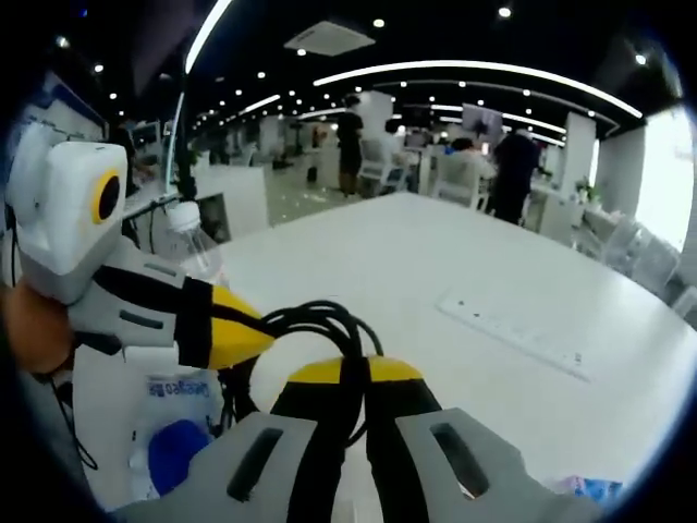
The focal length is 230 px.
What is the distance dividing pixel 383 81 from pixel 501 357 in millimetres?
5553

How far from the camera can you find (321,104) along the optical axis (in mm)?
4349

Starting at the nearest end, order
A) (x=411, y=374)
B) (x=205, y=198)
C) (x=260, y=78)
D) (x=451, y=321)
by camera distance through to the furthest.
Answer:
1. (x=411, y=374)
2. (x=451, y=321)
3. (x=205, y=198)
4. (x=260, y=78)

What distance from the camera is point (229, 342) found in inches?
4.22

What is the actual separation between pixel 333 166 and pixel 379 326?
180.06 inches

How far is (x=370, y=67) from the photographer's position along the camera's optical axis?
3.293m

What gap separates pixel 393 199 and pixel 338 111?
4.732m

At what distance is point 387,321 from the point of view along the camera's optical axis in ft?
0.979

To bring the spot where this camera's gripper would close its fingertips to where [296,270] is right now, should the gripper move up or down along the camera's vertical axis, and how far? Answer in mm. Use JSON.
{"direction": "up", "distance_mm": 31}

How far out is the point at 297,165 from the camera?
15.798 ft

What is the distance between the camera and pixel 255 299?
328 mm

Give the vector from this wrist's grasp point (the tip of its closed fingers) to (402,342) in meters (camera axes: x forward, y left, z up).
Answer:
(0.139, -0.049, -0.050)

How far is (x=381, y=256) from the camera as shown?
45.8 centimetres

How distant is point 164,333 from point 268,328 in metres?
0.073

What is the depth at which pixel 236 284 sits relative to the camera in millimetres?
357

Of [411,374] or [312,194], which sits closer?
[411,374]

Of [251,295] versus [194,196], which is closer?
[251,295]

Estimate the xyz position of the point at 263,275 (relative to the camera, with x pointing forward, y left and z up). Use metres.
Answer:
(0.388, 0.161, -0.032)

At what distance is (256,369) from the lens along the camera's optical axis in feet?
0.722

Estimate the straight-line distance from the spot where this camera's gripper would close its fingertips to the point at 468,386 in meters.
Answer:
0.163

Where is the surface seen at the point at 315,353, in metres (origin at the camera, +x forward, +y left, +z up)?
(0.249, 0.044, -0.112)

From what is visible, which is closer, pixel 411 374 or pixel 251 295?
pixel 411 374

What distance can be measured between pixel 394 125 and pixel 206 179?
2.514 m

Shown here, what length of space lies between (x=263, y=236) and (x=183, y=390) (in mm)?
419

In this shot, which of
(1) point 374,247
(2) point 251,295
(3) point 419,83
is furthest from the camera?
(3) point 419,83

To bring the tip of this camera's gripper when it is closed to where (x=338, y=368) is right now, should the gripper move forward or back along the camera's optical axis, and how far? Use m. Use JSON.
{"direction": "back", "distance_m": 0.034}

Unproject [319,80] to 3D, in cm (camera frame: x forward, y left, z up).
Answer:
(387.4, 73.3, 381.1)
